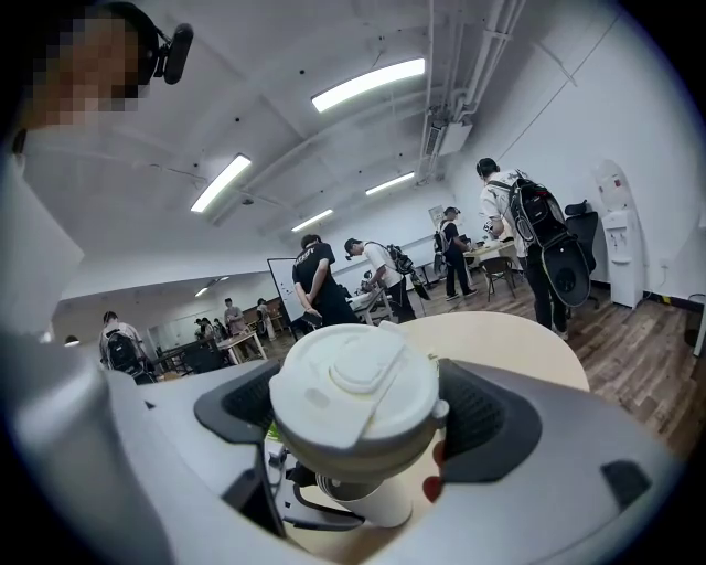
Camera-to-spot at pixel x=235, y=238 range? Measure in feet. 11.0 feet
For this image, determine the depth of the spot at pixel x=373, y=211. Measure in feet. 14.9 feet
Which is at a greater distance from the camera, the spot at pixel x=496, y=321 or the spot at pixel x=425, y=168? the spot at pixel x=425, y=168
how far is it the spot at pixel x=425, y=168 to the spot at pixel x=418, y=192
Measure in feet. 2.6 feet
